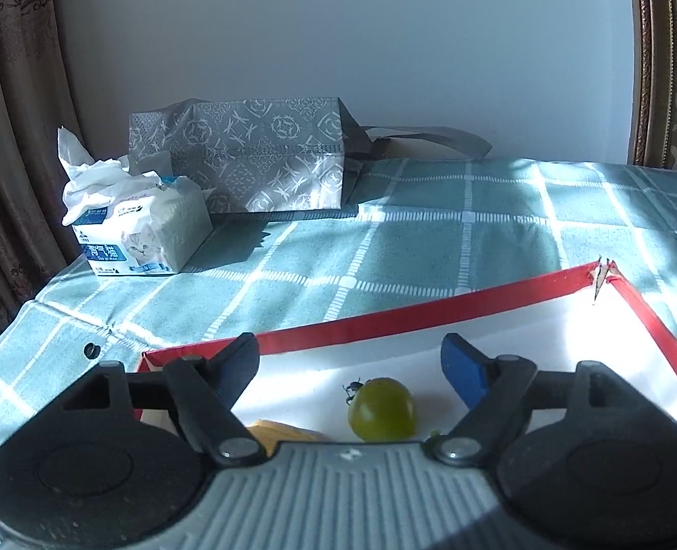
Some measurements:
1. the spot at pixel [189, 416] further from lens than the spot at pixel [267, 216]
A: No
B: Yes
A: No
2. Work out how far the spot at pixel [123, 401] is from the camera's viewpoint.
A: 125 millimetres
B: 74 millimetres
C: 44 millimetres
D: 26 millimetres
B: 74 millimetres
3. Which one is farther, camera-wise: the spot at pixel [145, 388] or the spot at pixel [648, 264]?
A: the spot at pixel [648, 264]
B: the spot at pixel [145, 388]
A: the spot at pixel [648, 264]
